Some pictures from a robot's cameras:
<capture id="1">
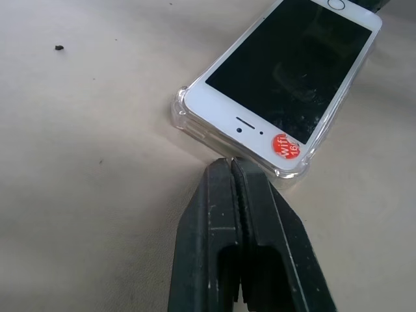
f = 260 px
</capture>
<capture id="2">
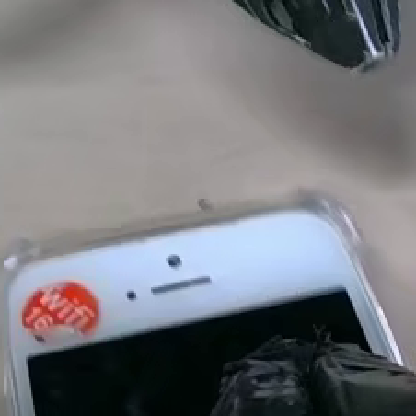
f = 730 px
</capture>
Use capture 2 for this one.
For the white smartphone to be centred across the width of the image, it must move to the right.
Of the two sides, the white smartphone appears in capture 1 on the right.
